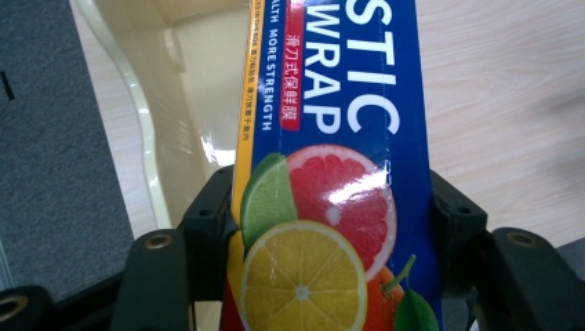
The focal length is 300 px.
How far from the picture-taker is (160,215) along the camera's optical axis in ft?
0.681

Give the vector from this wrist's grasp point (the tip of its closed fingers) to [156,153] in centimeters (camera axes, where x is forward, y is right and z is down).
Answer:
(10.4, -10.9, -1.6)

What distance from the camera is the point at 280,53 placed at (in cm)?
9.0

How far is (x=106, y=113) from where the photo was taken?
0.356 m

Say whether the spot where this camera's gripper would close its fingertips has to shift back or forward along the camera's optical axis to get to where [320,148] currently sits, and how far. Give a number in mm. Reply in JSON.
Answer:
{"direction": "back", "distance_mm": 30}

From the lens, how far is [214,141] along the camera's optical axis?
0.367m

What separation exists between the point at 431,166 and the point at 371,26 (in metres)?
0.348

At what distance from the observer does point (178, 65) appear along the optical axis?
0.359 meters

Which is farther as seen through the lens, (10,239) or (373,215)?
(10,239)

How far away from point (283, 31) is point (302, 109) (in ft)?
0.089

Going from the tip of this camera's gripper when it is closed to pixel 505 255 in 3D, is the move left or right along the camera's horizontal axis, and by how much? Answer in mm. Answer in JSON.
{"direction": "right", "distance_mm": 36}

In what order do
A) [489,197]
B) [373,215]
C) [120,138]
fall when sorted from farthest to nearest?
[489,197] > [120,138] > [373,215]

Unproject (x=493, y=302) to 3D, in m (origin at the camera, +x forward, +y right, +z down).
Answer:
(0.067, 0.045, 0.031)

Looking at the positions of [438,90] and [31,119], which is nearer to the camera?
[438,90]

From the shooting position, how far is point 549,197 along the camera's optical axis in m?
0.418

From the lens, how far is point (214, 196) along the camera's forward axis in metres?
0.082

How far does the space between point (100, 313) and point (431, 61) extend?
457mm

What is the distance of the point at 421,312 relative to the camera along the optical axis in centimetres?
7.3

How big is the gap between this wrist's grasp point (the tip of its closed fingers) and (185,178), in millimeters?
195

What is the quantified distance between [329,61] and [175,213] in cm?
17.9

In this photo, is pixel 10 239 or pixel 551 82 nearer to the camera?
pixel 551 82

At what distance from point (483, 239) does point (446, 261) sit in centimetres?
1.0

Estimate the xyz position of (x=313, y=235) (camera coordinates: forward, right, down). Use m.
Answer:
(0.076, 0.005, 0.017)

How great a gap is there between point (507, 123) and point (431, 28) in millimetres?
172

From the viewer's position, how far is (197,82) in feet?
1.219

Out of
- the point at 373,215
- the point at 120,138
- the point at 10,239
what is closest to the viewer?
the point at 373,215

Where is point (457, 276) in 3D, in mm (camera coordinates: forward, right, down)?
(77, 43, 29)
